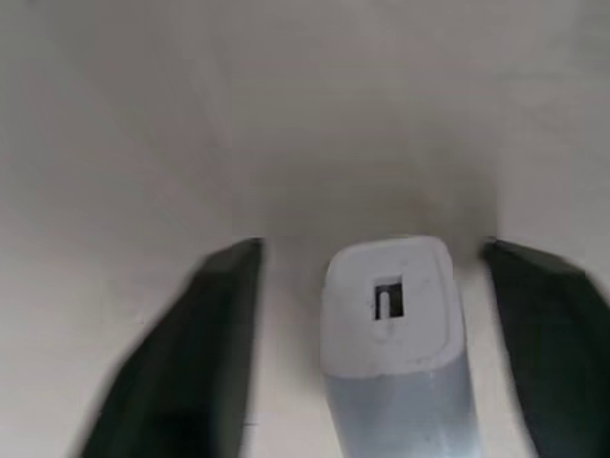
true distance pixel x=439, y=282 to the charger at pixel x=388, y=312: 1 cm
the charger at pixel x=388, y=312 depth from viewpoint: 9 cm
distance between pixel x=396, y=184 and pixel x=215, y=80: 4 cm
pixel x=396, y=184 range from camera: 11 cm
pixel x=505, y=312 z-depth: 10 cm
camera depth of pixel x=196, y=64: 10 cm
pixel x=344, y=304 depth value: 9 cm
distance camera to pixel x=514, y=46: 9 cm
